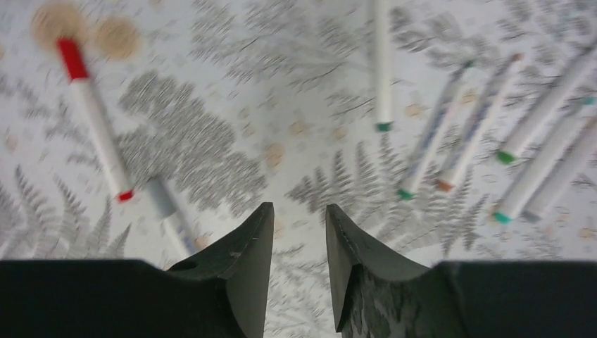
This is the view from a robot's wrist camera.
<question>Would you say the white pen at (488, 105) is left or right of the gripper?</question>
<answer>right</answer>
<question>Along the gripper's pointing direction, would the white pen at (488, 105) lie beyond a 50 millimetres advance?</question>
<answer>yes</answer>
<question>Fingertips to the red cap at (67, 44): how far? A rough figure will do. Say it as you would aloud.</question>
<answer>two hundred twelve millimetres</answer>
